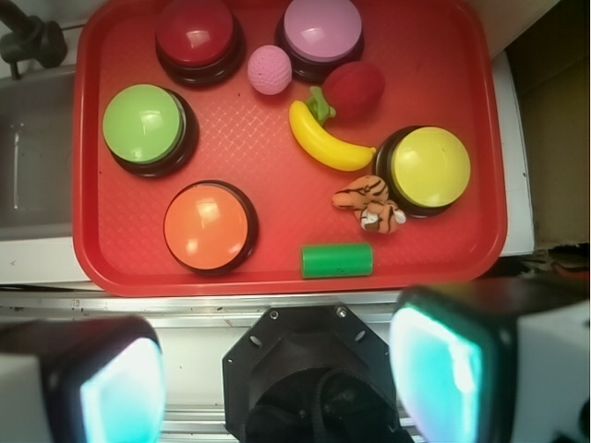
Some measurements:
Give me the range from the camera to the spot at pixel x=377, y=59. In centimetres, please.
29.5
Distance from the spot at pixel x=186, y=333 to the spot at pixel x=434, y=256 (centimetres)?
24.7
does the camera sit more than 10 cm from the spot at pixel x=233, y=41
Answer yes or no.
yes
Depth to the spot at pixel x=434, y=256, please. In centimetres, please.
28.9
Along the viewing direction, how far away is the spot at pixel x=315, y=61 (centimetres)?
26.8
